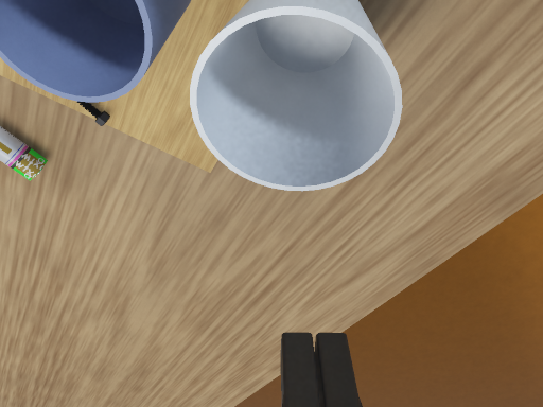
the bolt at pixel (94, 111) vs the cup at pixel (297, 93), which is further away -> bolt
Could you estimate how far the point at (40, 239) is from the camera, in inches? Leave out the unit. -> 17.0
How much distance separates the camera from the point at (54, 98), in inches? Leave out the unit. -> 12.3
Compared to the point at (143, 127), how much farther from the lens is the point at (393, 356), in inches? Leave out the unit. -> 82.0
